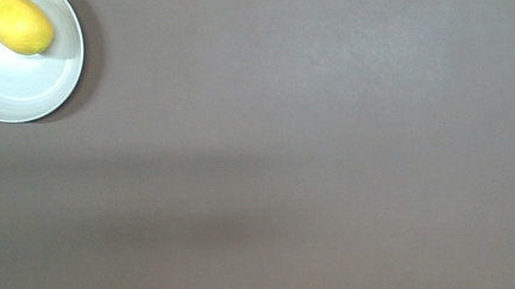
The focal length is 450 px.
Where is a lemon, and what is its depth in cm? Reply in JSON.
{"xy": [20, 26], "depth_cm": 52.9}
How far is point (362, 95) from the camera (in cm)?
60.5
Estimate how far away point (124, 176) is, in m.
0.622
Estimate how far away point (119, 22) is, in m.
0.587
